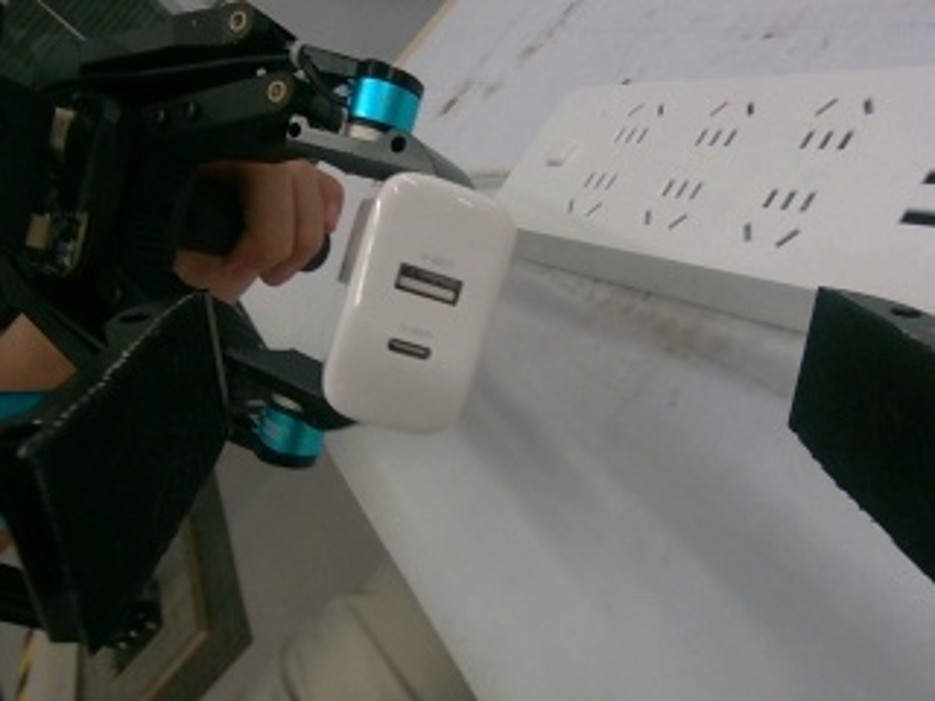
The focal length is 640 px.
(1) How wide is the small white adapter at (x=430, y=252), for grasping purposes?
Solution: 2.7 cm
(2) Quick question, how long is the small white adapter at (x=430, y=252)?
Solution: 4.7 cm
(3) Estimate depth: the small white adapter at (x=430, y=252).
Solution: 11.6 cm
